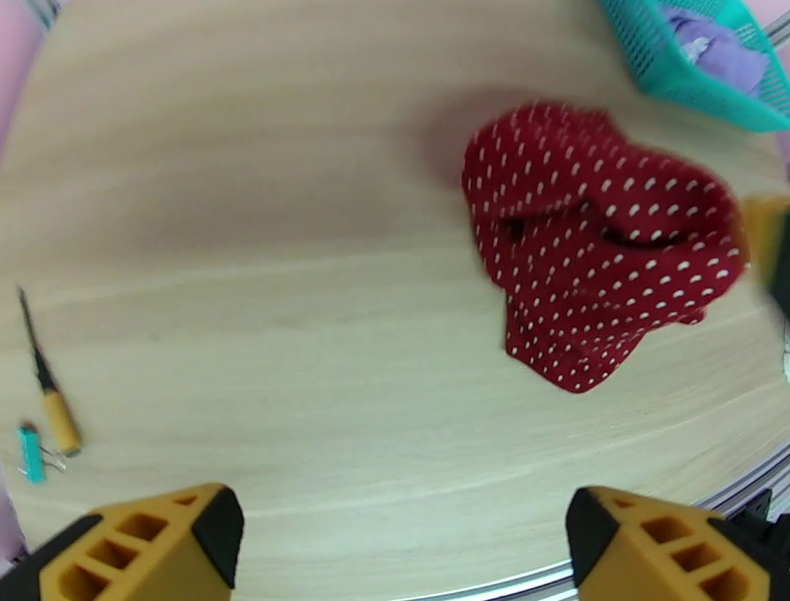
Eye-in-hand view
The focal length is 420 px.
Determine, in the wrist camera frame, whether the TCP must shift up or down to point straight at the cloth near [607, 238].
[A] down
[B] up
B

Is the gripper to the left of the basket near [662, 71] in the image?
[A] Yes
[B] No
A

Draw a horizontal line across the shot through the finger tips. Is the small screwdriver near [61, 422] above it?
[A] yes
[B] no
A

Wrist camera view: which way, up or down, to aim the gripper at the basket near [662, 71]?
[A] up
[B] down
A

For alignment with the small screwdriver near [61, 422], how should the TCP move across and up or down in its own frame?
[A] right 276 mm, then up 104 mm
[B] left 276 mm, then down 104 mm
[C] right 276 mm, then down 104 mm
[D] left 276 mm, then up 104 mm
B

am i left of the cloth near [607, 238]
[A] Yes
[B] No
A

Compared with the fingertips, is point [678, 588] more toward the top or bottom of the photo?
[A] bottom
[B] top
A

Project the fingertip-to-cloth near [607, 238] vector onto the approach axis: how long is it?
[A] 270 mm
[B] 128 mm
B

